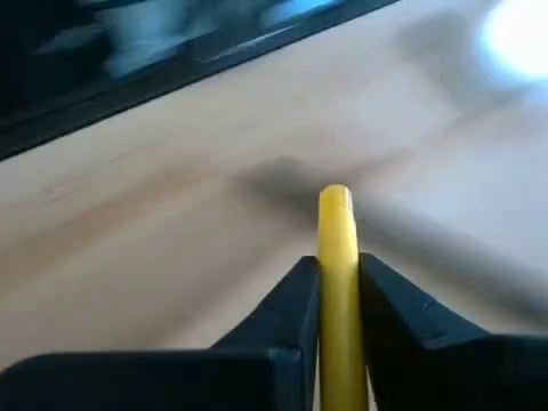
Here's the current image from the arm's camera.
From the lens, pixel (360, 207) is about 0.159 m away.
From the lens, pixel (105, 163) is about 0.156 m away.
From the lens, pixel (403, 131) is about 0.194 m away.
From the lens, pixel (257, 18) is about 0.221 m away.
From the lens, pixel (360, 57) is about 0.231 m away.
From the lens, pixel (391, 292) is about 0.076 m away.
